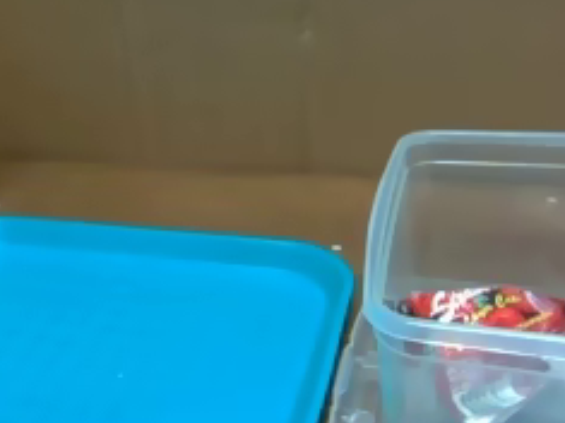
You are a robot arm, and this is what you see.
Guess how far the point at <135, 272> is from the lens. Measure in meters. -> 0.506 m
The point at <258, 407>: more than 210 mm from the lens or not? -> yes
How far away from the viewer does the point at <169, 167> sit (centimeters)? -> 67.2 cm
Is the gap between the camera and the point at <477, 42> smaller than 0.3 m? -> no
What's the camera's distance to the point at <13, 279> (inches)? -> 19.6 in
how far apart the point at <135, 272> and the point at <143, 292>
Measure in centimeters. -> 2.6 cm
